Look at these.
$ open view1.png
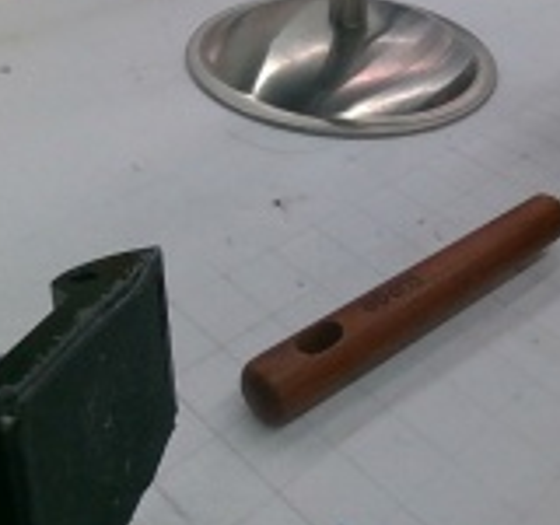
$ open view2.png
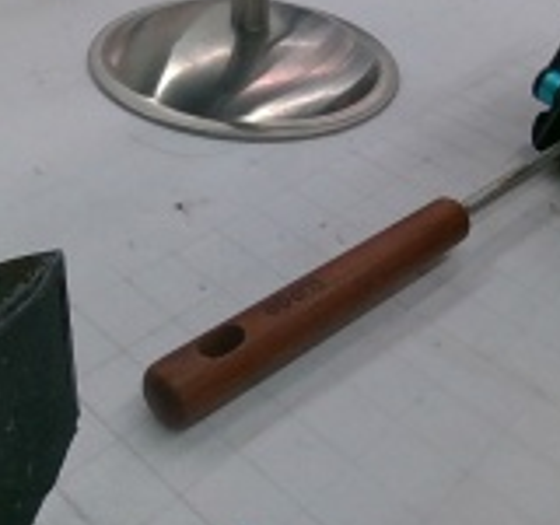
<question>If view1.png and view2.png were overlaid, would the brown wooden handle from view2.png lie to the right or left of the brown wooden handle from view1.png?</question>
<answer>left</answer>
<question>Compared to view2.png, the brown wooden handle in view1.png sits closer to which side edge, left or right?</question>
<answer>right</answer>
